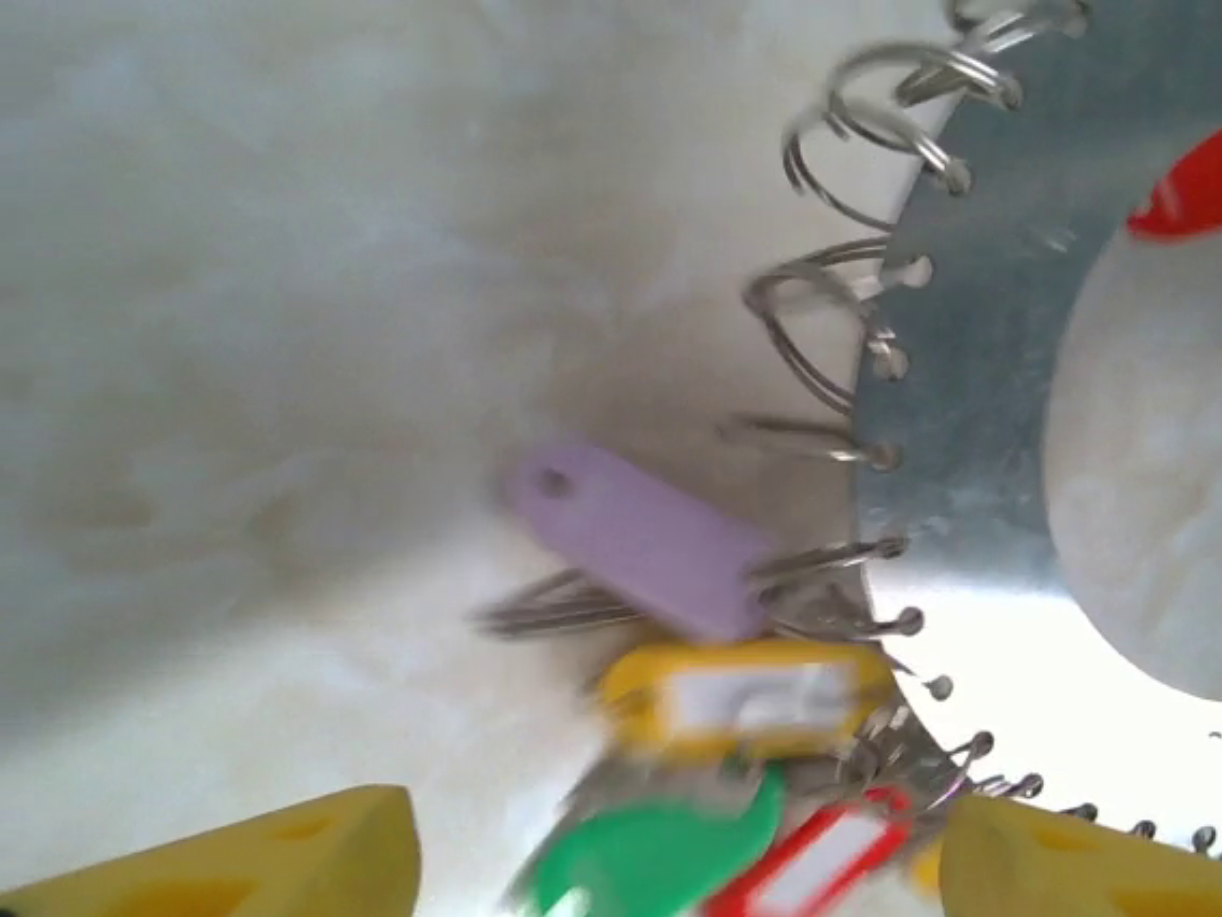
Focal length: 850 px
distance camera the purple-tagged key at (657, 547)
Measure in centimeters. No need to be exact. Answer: The camera is 14cm from the purple-tagged key at (657, 547).
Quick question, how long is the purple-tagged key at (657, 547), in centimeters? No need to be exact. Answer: Roughly 5cm.
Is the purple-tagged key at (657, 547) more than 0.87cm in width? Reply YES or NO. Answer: YES
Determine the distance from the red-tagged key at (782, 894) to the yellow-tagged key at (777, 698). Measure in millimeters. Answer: Around 48mm, point to point.
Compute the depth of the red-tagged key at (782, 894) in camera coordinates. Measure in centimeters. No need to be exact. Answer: About 16cm from the camera.
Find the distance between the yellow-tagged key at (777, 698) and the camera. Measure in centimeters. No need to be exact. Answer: Close to 14cm.
